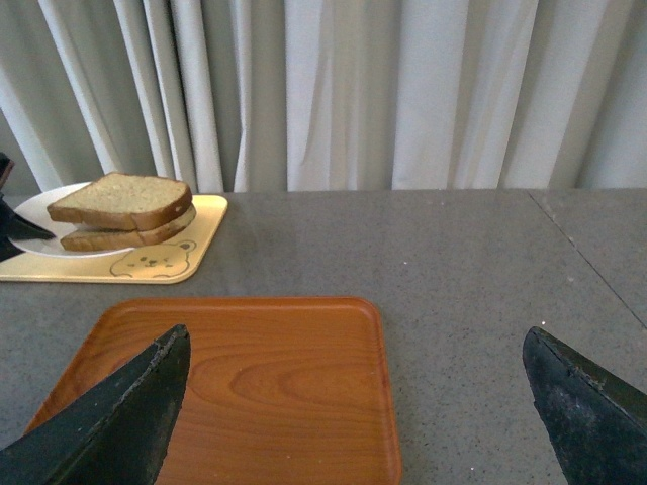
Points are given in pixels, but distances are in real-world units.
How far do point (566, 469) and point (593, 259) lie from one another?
0.547m

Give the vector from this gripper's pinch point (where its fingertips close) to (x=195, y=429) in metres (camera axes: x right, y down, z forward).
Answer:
(-0.116, 0.132, 0.238)

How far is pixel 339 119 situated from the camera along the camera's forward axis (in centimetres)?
63.0

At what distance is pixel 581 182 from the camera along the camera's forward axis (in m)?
0.726

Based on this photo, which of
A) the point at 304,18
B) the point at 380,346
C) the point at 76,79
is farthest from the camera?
the point at 76,79

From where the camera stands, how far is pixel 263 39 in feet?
1.917

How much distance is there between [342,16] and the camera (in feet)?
1.780

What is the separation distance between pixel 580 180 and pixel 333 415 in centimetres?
65.3

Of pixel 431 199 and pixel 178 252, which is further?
pixel 431 199

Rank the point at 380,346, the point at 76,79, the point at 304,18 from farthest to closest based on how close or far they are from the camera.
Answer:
1. the point at 76,79
2. the point at 304,18
3. the point at 380,346

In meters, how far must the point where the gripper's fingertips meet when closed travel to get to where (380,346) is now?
0.317

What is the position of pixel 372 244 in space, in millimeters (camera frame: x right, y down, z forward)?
(69, -5, 574)

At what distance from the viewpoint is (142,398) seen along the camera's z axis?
7.7cm

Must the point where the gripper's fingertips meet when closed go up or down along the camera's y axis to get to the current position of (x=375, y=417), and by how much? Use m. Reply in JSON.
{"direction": "down", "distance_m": 0.125}

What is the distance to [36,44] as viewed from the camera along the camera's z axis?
0.615 metres

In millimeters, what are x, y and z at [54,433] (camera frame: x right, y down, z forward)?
(-43, 30, 64)

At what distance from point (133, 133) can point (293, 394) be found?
0.546m

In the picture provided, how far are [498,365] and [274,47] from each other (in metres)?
0.521

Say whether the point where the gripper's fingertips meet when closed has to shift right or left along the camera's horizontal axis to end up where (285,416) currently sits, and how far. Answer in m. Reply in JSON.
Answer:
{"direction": "left", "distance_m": 0.041}

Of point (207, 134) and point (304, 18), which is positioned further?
point (207, 134)

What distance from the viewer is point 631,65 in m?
0.601

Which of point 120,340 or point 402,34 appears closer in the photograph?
point 120,340

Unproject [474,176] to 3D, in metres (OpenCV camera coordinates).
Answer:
(0.257, -0.121, 0.684)

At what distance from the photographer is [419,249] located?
1.842 feet

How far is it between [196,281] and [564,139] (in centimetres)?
61.6

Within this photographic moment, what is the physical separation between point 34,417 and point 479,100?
2.174ft

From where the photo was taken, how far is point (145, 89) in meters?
0.611
